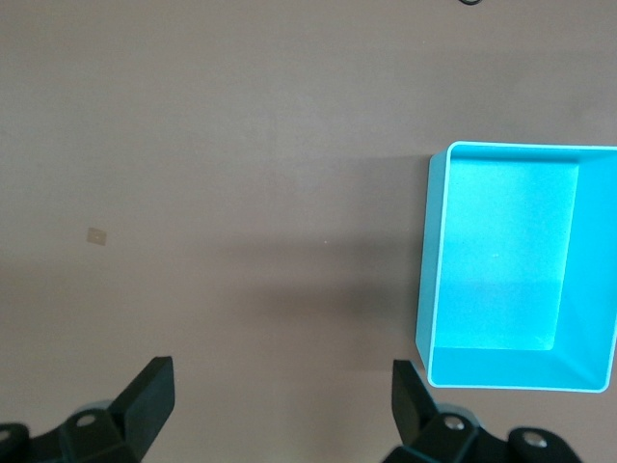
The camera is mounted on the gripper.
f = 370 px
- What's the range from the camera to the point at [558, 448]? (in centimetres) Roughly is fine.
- 9 centimetres from the camera.
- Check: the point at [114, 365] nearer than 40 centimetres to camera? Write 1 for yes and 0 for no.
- 0
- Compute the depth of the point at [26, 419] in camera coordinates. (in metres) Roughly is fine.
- The point at [26, 419] sits about 0.62 metres away.
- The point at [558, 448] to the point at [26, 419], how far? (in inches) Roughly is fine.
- I'd say 31 inches.
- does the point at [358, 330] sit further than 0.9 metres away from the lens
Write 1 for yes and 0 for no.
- 0
